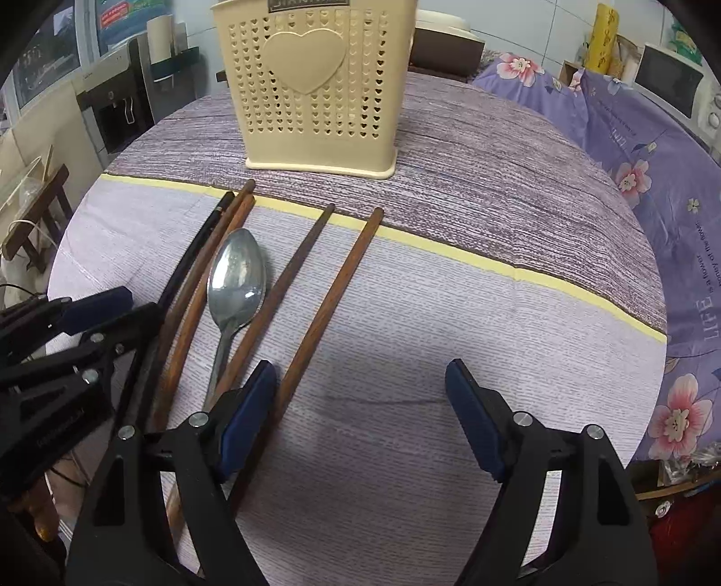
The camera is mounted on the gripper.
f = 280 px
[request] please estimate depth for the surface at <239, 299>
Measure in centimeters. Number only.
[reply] 12.7
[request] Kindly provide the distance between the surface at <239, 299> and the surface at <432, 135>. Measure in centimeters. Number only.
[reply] 26.3
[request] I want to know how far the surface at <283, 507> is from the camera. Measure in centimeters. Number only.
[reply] 8.5
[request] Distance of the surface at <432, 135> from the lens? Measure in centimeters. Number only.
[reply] 26.5
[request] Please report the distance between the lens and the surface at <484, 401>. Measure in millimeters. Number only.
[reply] 82
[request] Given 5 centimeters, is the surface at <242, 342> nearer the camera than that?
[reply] No
